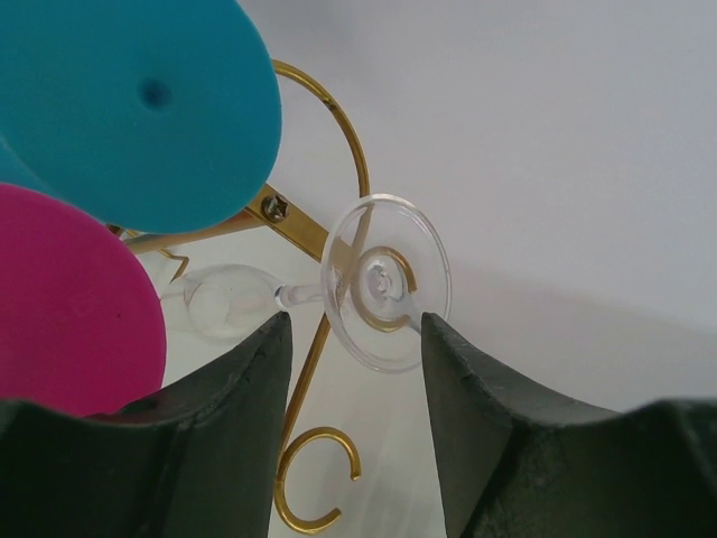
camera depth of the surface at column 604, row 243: 40 cm
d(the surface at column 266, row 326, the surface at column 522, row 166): 29 cm
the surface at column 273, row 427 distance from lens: 11 cm
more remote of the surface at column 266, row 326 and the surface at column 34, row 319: the surface at column 266, row 326
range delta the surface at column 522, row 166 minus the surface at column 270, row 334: 23 cm
